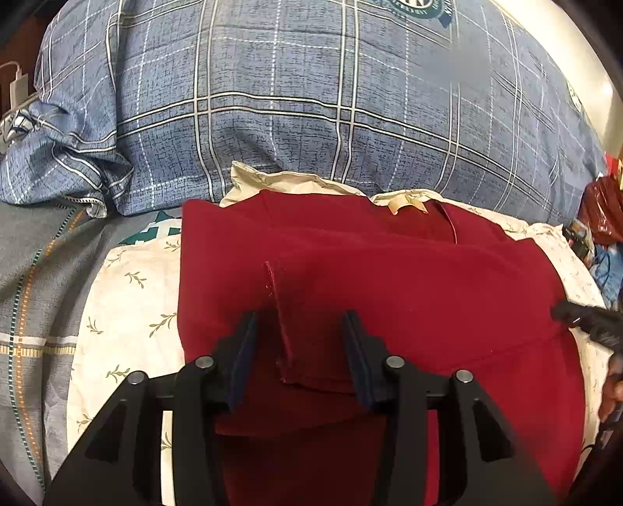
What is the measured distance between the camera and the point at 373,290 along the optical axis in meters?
0.134

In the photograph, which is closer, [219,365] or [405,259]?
[219,365]

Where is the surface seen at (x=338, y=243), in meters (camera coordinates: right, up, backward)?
(0.026, 0.008, -0.161)

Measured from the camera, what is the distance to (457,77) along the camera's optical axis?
20.1 cm

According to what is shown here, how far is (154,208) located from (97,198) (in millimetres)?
74

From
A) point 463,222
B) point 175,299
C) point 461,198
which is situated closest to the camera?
point 175,299

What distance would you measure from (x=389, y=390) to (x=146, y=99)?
31.0 centimetres

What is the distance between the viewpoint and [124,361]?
0.112m

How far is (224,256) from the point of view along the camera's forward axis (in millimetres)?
130

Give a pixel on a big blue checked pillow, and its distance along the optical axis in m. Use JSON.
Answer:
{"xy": [312, 97], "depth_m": 0.205}

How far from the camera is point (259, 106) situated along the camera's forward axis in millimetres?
201

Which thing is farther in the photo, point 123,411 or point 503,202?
point 503,202

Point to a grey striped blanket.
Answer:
[35,273]

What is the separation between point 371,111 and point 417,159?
0.276 ft

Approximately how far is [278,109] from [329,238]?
0.146m

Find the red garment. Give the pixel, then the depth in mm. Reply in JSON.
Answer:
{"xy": [351, 280], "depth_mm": 135}

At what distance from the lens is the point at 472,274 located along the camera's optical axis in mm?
162

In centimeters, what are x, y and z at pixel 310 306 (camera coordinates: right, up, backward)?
(0.5, -2.6, -11.8)

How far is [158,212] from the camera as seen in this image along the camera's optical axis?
24.4 cm

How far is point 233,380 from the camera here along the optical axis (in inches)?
2.73

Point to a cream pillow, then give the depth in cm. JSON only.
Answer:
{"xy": [129, 311], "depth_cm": 13.7}
